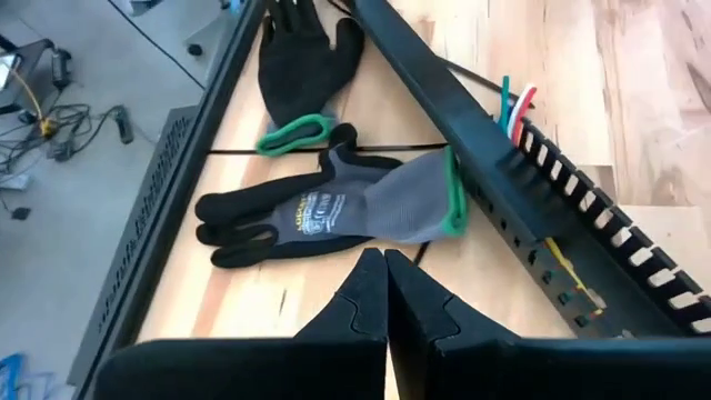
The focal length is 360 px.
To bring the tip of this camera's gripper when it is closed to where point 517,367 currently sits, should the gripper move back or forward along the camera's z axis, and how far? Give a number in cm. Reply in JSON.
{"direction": "back", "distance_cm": 7.2}

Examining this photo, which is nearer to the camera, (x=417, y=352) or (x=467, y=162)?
(x=417, y=352)

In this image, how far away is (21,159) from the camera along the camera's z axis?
199.1cm

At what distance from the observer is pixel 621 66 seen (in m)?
0.289

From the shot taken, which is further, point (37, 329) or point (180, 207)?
point (37, 329)

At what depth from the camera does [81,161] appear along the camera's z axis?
6.032 feet

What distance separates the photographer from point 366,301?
7.1 centimetres

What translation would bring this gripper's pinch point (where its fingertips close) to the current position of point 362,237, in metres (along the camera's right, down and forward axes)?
(-0.007, 0.007, 0.168)

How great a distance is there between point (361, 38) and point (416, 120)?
129 mm

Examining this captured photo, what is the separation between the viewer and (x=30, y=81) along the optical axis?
2151 mm

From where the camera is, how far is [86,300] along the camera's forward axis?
143.8 centimetres

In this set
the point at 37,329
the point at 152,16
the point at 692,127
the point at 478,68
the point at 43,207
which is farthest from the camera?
the point at 152,16

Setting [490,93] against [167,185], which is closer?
[490,93]

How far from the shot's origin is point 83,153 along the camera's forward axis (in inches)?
73.23

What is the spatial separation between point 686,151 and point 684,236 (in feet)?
0.210

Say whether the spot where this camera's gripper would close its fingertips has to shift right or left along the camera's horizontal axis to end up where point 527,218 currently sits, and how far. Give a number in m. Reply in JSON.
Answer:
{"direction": "right", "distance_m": 0.095}

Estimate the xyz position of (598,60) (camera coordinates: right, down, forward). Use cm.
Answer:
(20.0, -11.9, 29.7)

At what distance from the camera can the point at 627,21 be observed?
30.6cm

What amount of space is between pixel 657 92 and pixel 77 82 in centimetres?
280.8

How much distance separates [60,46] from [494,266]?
3.267 metres

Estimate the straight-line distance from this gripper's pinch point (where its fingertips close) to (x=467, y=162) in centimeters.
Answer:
16.3

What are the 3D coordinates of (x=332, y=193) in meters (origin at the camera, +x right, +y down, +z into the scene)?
(-0.021, -0.008, 0.297)

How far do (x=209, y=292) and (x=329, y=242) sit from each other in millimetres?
115

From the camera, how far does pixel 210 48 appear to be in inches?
75.41

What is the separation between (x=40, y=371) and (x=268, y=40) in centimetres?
166.7

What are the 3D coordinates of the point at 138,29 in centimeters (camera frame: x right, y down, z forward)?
(-139.8, -110.7, 226.6)

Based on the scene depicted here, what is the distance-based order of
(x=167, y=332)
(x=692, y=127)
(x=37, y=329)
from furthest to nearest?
(x=37, y=329), (x=167, y=332), (x=692, y=127)
